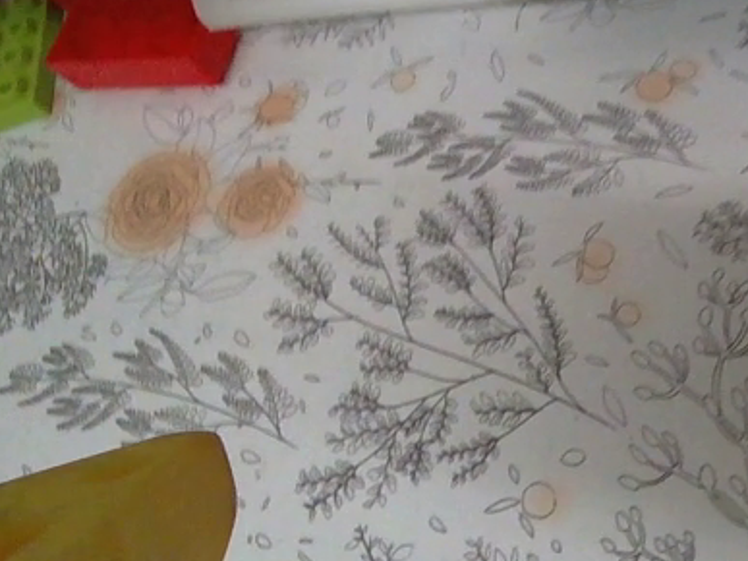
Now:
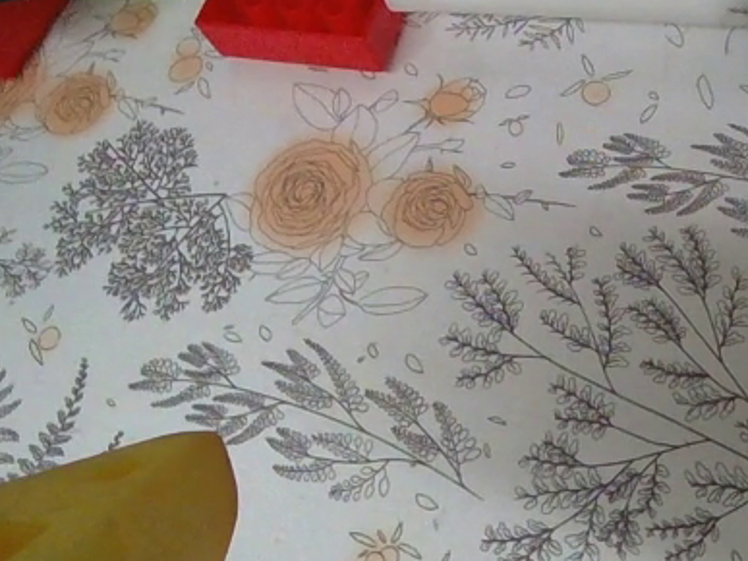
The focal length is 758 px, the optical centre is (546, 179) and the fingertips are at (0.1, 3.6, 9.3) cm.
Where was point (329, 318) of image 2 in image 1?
[171, 309]
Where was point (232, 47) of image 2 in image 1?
[83, 80]
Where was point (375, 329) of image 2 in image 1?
[210, 313]
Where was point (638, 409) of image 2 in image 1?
[432, 352]
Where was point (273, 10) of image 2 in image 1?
[112, 42]
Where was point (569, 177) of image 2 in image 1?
[377, 157]
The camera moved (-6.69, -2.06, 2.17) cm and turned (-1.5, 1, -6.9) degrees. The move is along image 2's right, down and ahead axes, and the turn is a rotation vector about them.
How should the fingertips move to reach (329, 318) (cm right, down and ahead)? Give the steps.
Same point in image 1: (171, 309)
Lens distortion: small
Corrected for the turn = (171, 309) rotated by (1.5, -1, 6.9) degrees = (144, 243)
Parallax in x = 144 - 329 = -185 px
Pixels from centre = 144 - 546 = -402 px
Depth = (focal length * move right - pixels from centre * move ahead) / parallax = (758 * (-6.69) - (-402) * 2.17) / (-185) = (-5071.02 - (-872.34)) / (-185) = -4198.68 / (-185) = 22.7 cm
Right of the camera = (x - centre x) * depth / focal length = (329 - 546) * 22.7 / 758 = -6.5 cm
Down from the camera = (y - centre y) * depth / focal length = (318 - 179) * 22.7 / 758 = 4.2 cm
Offset = (right, down, depth) - fingertips = (-6.5, 4.2, 22.7) - (0.1, 3.6, 9.3) = (-6.6, 0.6, 13.4) cm
Between the fingers? no
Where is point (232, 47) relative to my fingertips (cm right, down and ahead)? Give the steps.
Same point in image 1: (83, 80)
Lens distortion: small
Corrected for the turn = (83, 80) rotated by (1.5, -1, 6.9) degrees = (79, 2)
Parallax in x = 79 - 232 = -153 px
Pixels from centre = 79 - 546 = -467 px
Depth = (focal length * move right - pixels from centre * move ahead) / parallax = (758 * (-6.69) - (-467) * 2.17) / (-153) = (-5071.02 - (-1013.39)) / (-153) = -4057.63 / (-153) = 26.5 cm
Right of the camera = (x - centre x) * depth / focal length = (232 - 546) * 26.5 / 758 = -11.0 cm
Down from the camera = (y - centre y) * depth / focal length = (47 - 179) * 26.5 / 758 = -4.6 cm
Offset = (right, down, depth) - fingertips = (-11.0, -4.6, 26.5) - (0.1, 3.6, 9.3) = (-11.1, -8.2, 17.2) cm
Between the fingers? no
